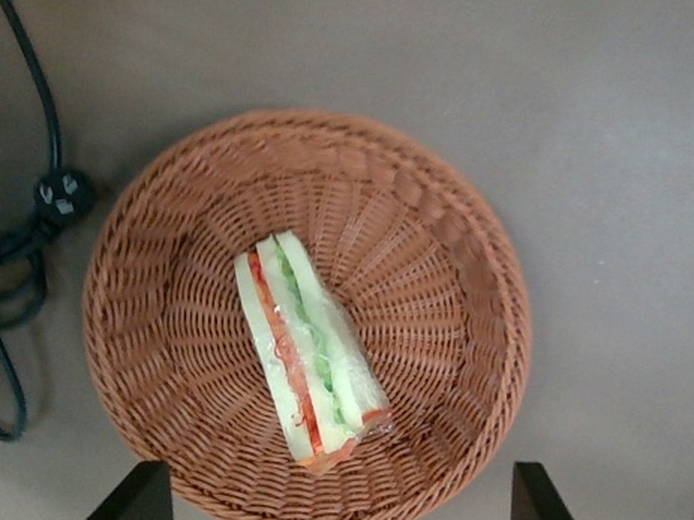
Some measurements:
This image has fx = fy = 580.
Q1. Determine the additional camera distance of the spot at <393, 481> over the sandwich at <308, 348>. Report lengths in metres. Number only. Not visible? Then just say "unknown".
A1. 0.069

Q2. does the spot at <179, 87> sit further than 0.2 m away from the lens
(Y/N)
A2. Y

